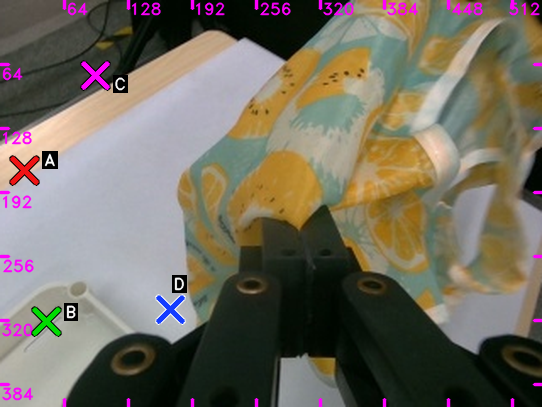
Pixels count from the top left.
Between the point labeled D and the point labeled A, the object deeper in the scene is the point labeled A.
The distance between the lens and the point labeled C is 1397 millimeters.
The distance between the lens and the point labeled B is 305 millimeters.
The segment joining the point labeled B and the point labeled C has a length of 1338 millimeters.
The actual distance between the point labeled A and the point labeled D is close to 231 millimeters.
